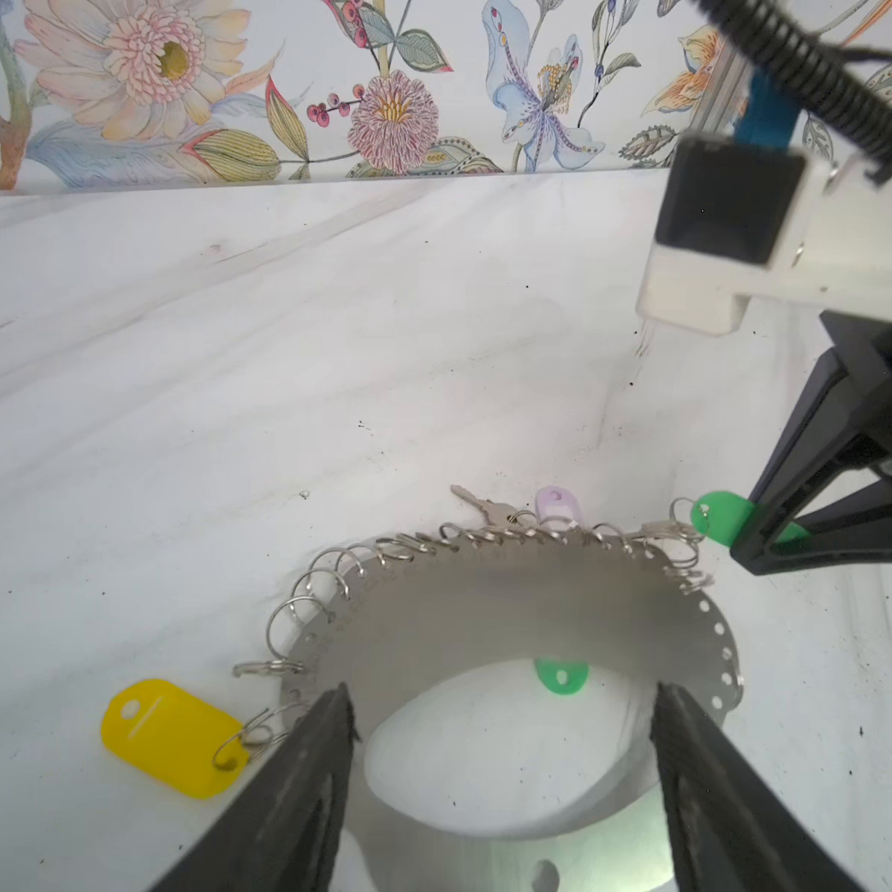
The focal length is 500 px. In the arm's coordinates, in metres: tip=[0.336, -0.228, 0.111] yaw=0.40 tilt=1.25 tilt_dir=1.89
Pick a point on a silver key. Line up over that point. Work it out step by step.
Silver key: pixel (500, 515)
Going straight down, the gripper lands at: (428, 825)
Error right in the image ≈ 0.025 m
Error up in the image ≈ 0.120 m
Image right, in the arm's axes = (cos(yaw), sin(yaw)) = (cos(0.40), sin(0.40)) = (0.921, 0.389)
Image up, in the arm's axes = (-sin(yaw), cos(yaw)) = (-0.389, 0.921)
Move = error right · image right + error up · image up = 0.025 · (0.921, 0.389) + 0.120 · (-0.389, 0.921) = (-0.024, 0.120) m
New position = tip + move = (0.336, -0.228) + (-0.024, 0.120) = (0.312, -0.108) m
Distance to move = √((-0.024)² + 0.120²) = 0.122 m
Already lined up (within 0.02 m)? 0.122 ≥ 0.02, so no
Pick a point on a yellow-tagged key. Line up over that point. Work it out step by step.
Yellow-tagged key: pixel (163, 729)
Going straight down, the gripper lands at: (428, 825)
Error right in the image ≈ -0.091 m
Error up in the image ≈ 0.022 m
Image right, in the arm's axes = (cos(yaw), sin(yaw)) = (cos(0.40), sin(0.40)) = (0.921, 0.389)
Image up, in the arm's axes = (-sin(yaw), cos(yaw)) = (-0.389, 0.921)
Move = error right · image right + error up · image up = -0.091 · (0.921, 0.389) + 0.022 · (-0.389, 0.921) = (-0.092, -0.015) m
New position = tip + move = (0.336, -0.228) + (-0.092, -0.015) = (0.244, -0.243) m
Distance to move = √((-0.092)² + (-0.015)²) = 0.093 m
Already lined up (within 0.02 m)? 0.093 ≥ 0.02, so no
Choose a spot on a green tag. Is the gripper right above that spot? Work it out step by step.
Green tag: pixel (723, 512)
Going straight down, the gripper lands at: (428, 825)
Error right in the image ≈ 0.097 m
Error up in the image ≈ 0.085 m
Image right, in the arm's axes = (cos(yaw), sin(yaw)) = (cos(0.40), sin(0.40)) = (0.921, 0.389)
Image up, in the arm's axes = (-sin(yaw), cos(yaw)) = (-0.389, 0.921)
Move = error right · image right + error up · image up = 0.097 · (0.921, 0.389) + 0.085 · (-0.389, 0.921) = (0.056, 0.116) m
New position = tip + move = (0.336, -0.228) + (0.056, 0.116) = (0.392, -0.112) m
Distance to move = √(0.056² + 0.116²) = 0.129 m
Lined up (within 0.02 m)? 0.129 ≥ 0.02, so no
